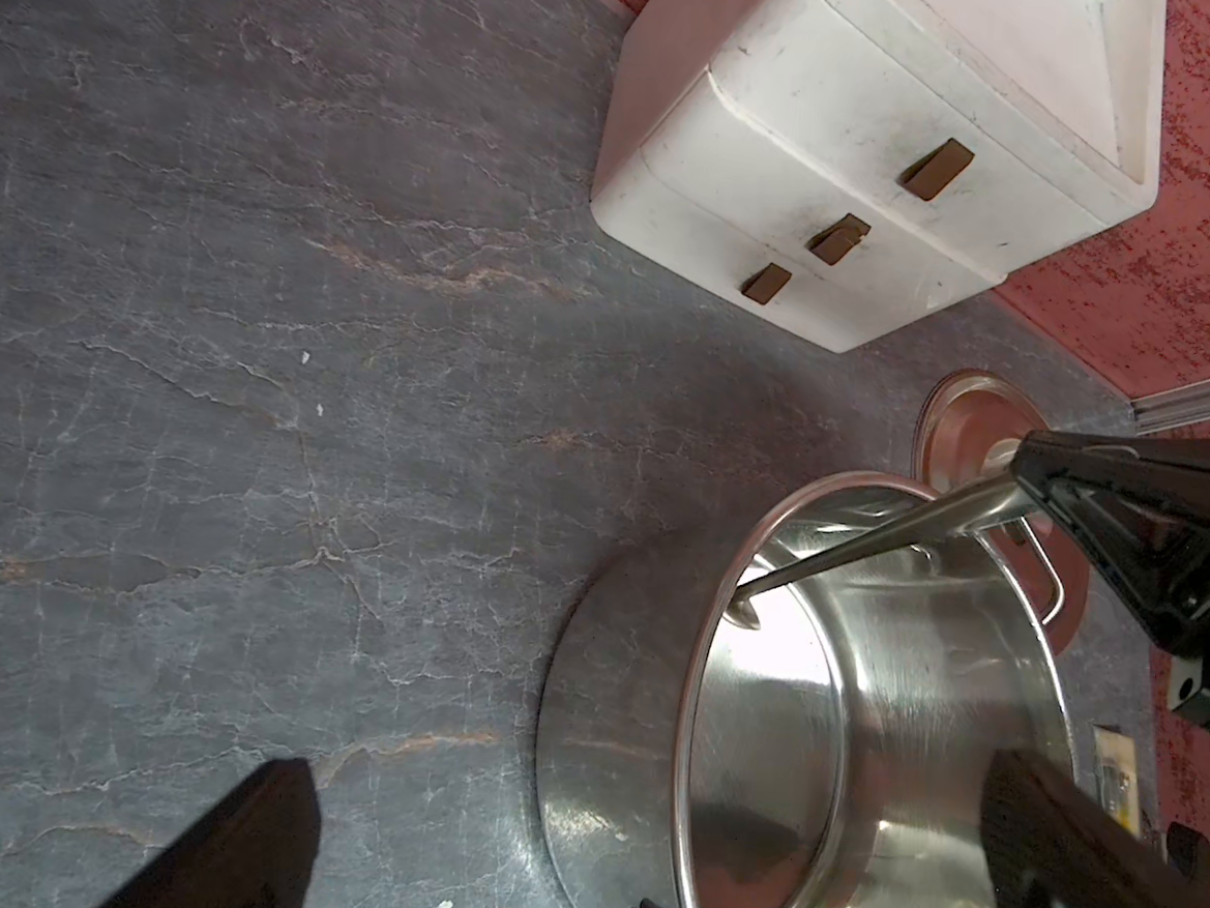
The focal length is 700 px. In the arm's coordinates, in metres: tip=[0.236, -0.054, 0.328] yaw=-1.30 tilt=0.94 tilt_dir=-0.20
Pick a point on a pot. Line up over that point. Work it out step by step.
Pot: at (934, 667)
Going straight down, the gripper lands at: (321, 689)
Offset right in the picture ≈ 0.356 m
Offset up in the picture ≈ 0.005 m
Picture right, in the arm's axes = (cos(yaw), sin(yaw)) = (cos(-1.30), sin(-1.30)) = (0.267, -0.964)
Picture up, in the arm's axes = (-sin(yaw), cos(yaw)) = (0.964, 0.267)
Move = offset right × picture right + offset up × picture up = 0.356 × (0.267, -0.964) + 0.005 × (0.964, 0.267) = (0.100, -0.342) m
Goal = tip + move = (0.236, -0.054) + (0.100, -0.342) = (0.336, -0.396) m
Length of the move = √(0.100² + (-0.342)²) = 0.356 m
Lined up before the move (within 0.02 m)? 0.356 ≥ 0.02, so no
